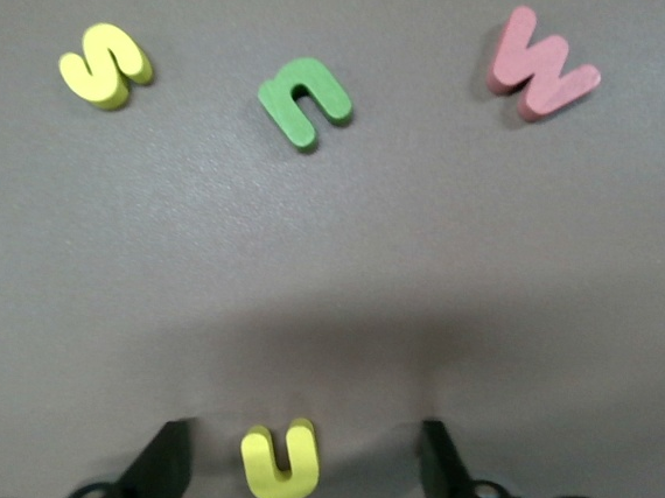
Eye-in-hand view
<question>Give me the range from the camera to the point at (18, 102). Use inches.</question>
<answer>5.8 in.</answer>
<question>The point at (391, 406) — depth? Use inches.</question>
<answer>About 5.8 in.</answer>
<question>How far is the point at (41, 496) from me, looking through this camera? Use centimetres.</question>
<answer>That's 14.6 cm.</answer>
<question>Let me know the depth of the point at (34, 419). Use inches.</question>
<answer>Its depth is about 5.8 in.</answer>
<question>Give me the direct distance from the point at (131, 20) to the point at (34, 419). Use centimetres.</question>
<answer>About 13.5 cm.</answer>
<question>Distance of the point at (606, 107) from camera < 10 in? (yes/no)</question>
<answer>yes</answer>
